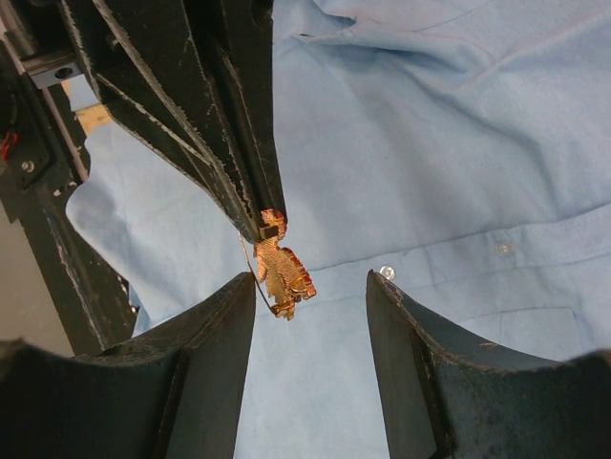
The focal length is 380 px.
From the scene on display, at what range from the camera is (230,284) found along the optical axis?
0.420 ft

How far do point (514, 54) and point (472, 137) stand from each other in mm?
59

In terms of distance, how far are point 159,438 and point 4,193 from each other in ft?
1.889

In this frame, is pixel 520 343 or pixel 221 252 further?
pixel 221 252

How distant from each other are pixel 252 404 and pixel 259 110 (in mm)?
303

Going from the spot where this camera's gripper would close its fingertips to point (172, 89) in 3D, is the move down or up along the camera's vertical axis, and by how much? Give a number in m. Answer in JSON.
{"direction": "up", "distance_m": 0.058}

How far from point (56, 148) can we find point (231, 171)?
1.425 feet

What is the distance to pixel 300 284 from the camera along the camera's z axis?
0.131 metres

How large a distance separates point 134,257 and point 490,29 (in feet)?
1.211

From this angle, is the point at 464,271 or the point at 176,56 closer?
the point at 176,56

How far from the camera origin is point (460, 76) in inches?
10.52

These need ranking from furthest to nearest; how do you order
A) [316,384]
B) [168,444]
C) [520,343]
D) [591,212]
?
[316,384], [520,343], [591,212], [168,444]

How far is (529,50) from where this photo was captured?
9.78 inches

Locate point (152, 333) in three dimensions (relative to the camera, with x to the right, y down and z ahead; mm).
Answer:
(-37, 23, 87)

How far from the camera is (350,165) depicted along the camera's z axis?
304mm

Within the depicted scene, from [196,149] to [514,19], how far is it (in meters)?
0.247

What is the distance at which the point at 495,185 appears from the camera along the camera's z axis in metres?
0.262

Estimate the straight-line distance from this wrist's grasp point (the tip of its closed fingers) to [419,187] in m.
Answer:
0.167

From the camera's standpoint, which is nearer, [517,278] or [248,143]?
[248,143]

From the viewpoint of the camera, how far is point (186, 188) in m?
0.370

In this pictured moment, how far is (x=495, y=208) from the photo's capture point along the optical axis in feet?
0.862

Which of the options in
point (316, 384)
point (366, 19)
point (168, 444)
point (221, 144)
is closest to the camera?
point (168, 444)

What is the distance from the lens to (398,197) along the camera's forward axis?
11.44 inches

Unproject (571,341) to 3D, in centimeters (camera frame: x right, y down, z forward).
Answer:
(16.9, 7.0, 24.4)

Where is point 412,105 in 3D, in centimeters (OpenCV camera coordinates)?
(7.6, -9.9, 28.5)

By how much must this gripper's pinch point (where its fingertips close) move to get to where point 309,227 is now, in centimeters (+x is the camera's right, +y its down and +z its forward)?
(-0.2, -2.5, 17.2)

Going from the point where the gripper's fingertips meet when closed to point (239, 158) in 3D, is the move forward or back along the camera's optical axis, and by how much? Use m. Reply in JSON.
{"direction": "back", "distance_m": 0.023}
